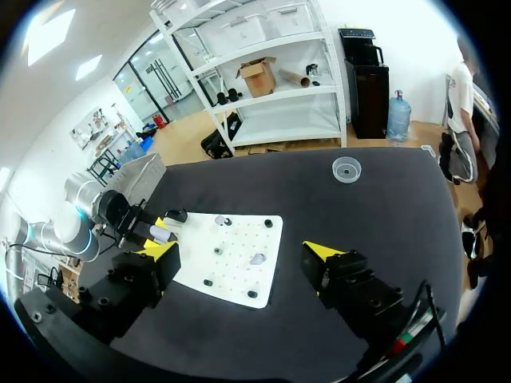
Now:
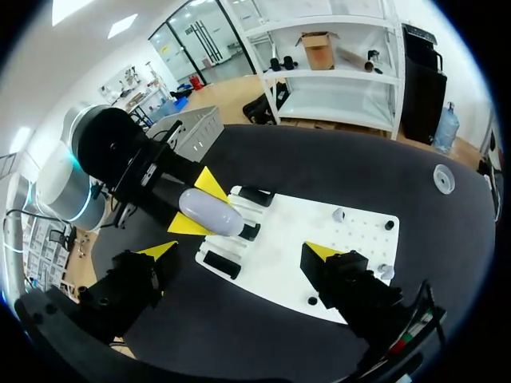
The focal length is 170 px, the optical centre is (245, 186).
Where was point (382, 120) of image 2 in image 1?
[329, 128]
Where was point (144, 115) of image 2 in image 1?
[114, 158]
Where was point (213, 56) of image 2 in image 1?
[173, 93]
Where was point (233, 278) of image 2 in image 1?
hidden
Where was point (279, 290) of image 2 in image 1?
[190, 278]
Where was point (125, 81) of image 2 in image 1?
[94, 124]
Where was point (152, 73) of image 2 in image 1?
[118, 114]
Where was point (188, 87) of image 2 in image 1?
[153, 126]
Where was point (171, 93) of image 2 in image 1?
[137, 134]
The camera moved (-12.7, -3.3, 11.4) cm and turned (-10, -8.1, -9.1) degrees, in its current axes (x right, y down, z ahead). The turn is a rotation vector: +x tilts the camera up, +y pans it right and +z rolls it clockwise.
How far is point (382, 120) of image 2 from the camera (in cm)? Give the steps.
Same point in image 1: (329, 128)
Lens distortion: too large to triangulate
Depth ~ 96.7 cm
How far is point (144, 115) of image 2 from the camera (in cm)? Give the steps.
Same point in image 1: (114, 158)
Lens distortion: too large to triangulate
Depth ~ 290.2 cm
